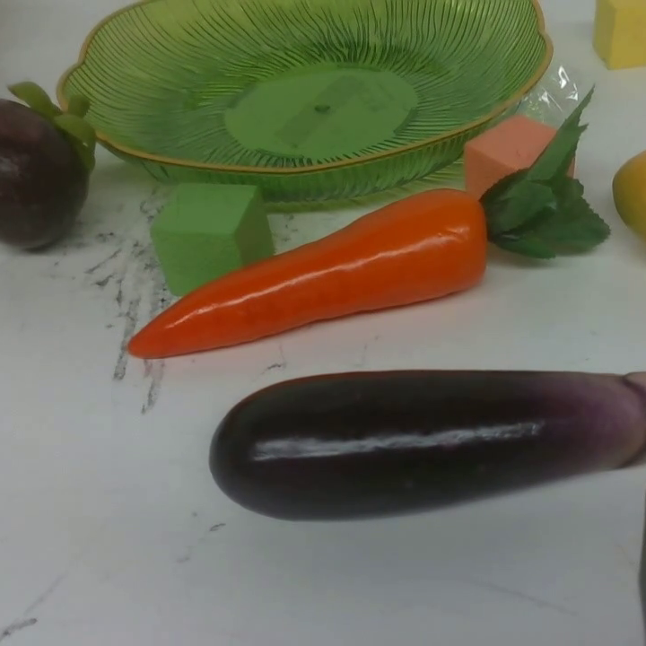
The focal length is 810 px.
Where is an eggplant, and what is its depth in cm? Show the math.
Location: (349, 445)
Opposite edges: (466, 370), (473, 499)
Span in pixels = √((473 - 466)² + (499 - 370)²) = 129 px
Physical span ≈ 4.0 cm
Distance from the camera = focal length × physical span / span in pixels = 810 × 4.0 / 129 = 25.1 cm
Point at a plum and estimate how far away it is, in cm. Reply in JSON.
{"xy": [6, 153], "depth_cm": 32.3}
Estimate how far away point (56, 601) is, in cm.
24.4
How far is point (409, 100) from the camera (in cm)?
45.6
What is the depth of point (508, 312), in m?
0.33
